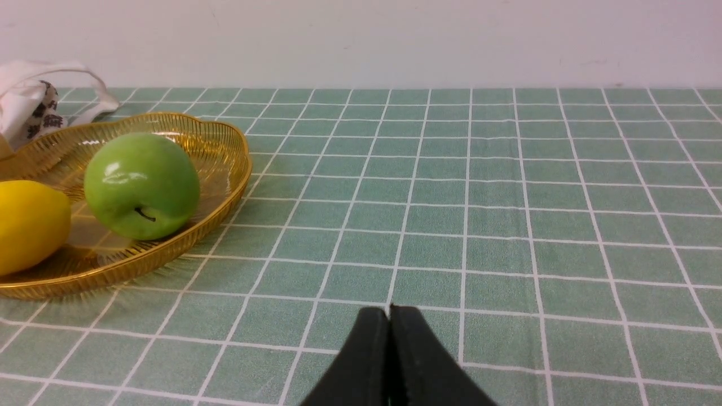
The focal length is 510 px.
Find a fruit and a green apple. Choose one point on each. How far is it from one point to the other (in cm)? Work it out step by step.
Fruit: pixel (36, 213), depth ≈ 35.8 cm
Green apple: pixel (141, 182), depth ≈ 36.2 cm
Offset in the image plane ≈ 7.5 cm
Depth offset = 36.2 - 35.8 = 0.4 cm
Straight-line distance = √(offset in the image plane² + depth offset²) = √(7.5² + 0.4²) = 7.5 cm
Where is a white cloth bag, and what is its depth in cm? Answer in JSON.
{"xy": [31, 119], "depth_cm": 50.8}
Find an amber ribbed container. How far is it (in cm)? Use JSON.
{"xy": [93, 247], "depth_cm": 39.9}
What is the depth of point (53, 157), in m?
0.480
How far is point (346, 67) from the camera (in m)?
0.609
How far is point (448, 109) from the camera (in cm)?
54.8
